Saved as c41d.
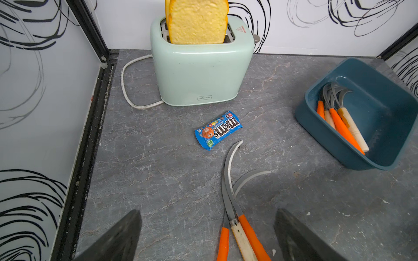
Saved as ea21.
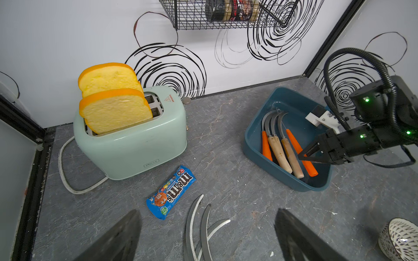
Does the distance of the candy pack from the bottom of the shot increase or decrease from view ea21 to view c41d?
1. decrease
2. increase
2
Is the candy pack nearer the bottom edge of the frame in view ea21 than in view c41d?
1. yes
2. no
1
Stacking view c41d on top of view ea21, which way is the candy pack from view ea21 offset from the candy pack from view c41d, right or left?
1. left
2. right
1
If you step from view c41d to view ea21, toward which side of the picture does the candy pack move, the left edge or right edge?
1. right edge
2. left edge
2
